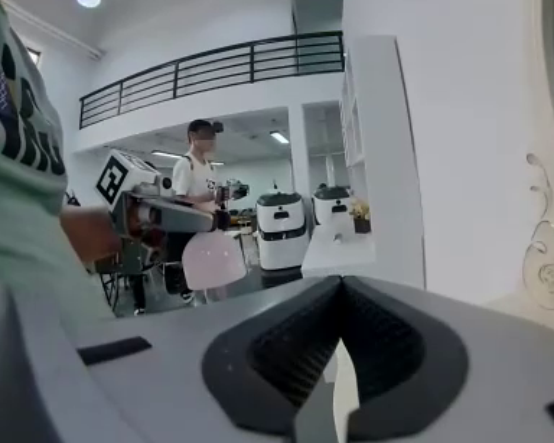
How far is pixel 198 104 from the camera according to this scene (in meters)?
3.358

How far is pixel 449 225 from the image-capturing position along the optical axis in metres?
0.642

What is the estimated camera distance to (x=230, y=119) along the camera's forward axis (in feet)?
11.186

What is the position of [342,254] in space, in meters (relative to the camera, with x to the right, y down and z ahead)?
(0.350, 0.190, 1.172)

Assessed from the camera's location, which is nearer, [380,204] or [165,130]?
[380,204]

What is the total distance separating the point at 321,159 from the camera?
455.9cm

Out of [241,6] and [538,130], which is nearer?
[538,130]

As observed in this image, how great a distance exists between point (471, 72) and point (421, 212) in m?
0.697

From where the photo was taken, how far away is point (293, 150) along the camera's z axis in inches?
121.46

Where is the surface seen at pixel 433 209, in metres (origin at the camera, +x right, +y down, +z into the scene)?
(0.647, -0.023, 0.764)

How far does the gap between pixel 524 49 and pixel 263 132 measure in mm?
4312

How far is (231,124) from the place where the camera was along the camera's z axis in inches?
145.41

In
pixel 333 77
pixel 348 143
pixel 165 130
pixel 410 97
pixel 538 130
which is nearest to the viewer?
pixel 538 130

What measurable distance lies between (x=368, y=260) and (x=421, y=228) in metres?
0.310

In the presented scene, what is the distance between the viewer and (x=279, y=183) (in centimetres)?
548.1

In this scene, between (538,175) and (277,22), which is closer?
(538,175)

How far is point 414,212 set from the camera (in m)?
0.913

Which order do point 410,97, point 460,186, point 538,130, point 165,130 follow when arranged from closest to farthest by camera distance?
point 538,130
point 460,186
point 410,97
point 165,130

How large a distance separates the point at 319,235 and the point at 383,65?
1235 mm

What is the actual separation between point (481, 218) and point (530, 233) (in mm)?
195

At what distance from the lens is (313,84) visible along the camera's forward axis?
2.835 m

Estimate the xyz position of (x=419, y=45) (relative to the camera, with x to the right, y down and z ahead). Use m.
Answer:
(0.543, -0.701, 0.563)

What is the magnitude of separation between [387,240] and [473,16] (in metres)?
0.953
